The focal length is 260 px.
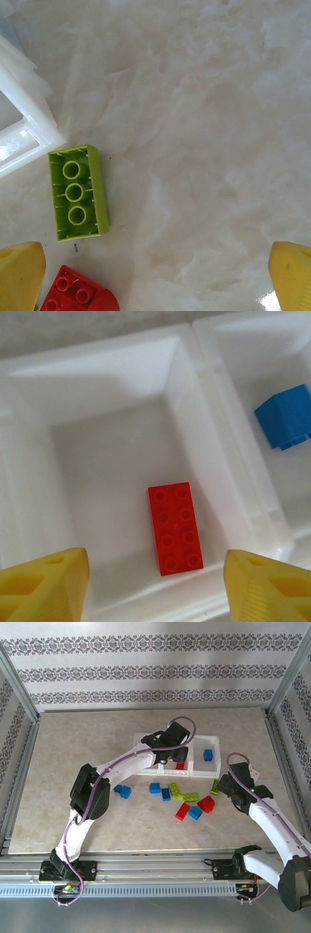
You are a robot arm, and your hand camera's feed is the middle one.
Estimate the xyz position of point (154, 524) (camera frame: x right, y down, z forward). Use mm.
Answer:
(-1, 42, 186)

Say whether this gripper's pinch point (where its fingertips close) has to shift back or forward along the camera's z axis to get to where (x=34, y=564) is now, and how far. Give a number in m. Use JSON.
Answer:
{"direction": "back", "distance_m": 0.017}

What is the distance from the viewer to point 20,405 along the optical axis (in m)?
0.150

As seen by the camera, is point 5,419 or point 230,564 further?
point 5,419

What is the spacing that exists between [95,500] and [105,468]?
26 mm

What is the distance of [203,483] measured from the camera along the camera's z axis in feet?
0.595

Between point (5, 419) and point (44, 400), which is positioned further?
point (44, 400)

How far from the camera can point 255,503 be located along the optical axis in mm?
135

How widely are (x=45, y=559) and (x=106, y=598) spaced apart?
129 mm

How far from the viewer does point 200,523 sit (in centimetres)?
20.3

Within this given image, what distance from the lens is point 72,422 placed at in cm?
20.9

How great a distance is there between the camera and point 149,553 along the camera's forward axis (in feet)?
0.649

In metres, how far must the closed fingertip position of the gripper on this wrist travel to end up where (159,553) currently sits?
0.093

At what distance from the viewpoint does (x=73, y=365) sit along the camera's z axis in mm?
147

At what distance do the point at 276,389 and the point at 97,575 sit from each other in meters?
0.226

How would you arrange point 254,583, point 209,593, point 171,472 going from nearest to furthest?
point 254,583
point 209,593
point 171,472

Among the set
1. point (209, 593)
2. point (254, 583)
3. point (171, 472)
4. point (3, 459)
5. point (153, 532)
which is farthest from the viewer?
point (171, 472)

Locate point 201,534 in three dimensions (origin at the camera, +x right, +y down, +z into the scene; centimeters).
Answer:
(3.7, 5.4, 20.2)

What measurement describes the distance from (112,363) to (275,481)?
0.164m

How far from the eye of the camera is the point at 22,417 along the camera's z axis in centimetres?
14.9

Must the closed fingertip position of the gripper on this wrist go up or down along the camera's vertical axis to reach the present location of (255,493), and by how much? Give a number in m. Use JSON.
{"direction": "up", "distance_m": 0.021}

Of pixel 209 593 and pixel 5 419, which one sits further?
pixel 209 593

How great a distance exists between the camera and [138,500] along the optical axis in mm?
205

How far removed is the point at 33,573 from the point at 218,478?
0.370 feet

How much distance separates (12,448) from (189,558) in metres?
0.132

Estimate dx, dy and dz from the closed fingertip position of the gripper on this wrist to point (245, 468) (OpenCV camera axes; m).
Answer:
(0.049, -0.034, 0.045)

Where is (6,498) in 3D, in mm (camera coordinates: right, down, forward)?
(-73, 16, 124)
